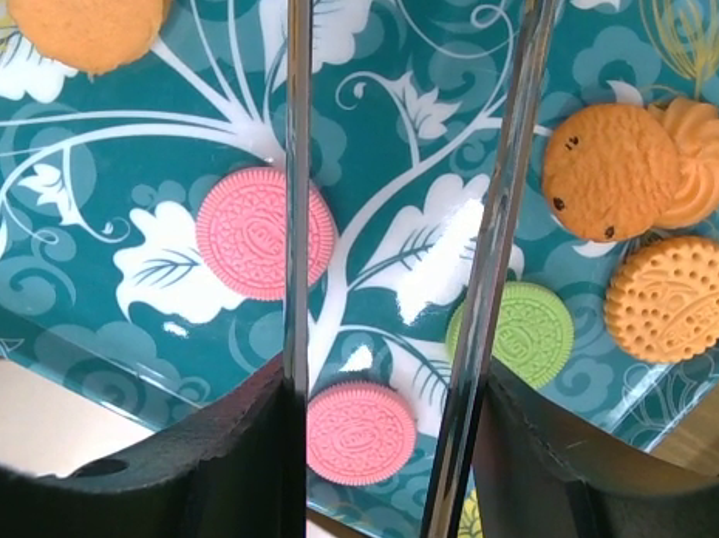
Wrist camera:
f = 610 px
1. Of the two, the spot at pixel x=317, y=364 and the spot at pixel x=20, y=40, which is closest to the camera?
spot at pixel x=20, y=40
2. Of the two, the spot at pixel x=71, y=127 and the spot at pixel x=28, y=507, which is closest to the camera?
spot at pixel x=28, y=507
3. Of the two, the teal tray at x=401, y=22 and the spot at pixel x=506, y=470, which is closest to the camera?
spot at pixel x=506, y=470
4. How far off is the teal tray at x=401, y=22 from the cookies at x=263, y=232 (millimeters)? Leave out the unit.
77
